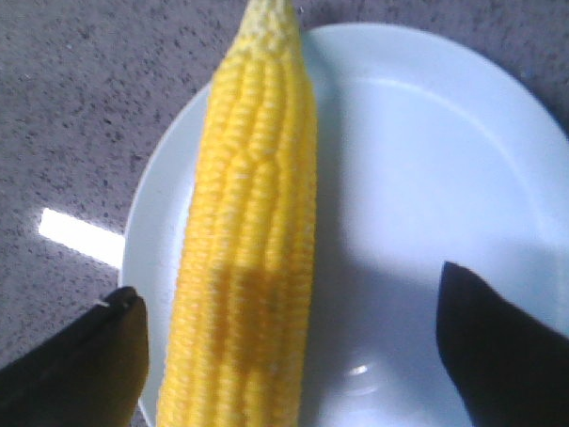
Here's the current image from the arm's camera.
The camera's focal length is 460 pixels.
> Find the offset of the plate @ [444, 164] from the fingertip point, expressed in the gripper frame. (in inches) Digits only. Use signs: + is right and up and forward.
[2.1, 0.8, 2.5]
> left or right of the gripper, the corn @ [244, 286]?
left
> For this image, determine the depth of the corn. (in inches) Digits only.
5.9
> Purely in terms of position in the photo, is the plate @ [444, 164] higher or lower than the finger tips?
higher
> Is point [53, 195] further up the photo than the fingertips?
yes
